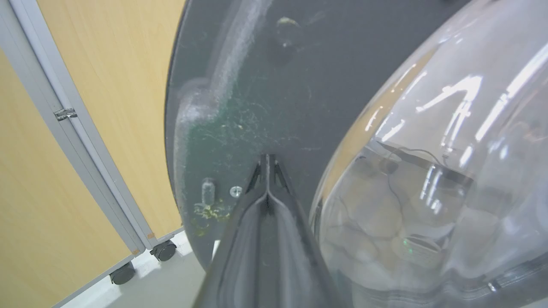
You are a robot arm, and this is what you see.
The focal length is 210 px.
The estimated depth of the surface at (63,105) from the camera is 15.7 inches.
